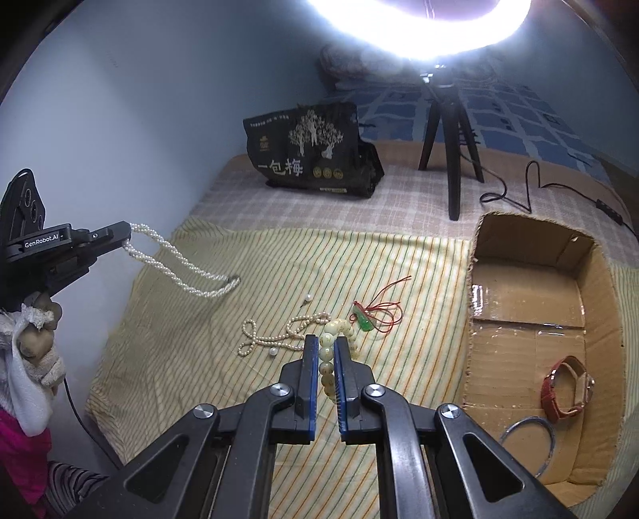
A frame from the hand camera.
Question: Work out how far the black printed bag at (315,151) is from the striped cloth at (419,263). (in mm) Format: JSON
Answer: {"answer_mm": 224}

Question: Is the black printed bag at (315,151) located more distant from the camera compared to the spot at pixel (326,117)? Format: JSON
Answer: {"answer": true}

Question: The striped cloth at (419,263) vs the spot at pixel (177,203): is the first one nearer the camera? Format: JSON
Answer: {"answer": true}

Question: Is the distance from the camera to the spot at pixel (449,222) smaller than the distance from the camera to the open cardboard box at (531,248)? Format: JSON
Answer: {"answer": false}

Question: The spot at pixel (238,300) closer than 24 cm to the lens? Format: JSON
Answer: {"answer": false}

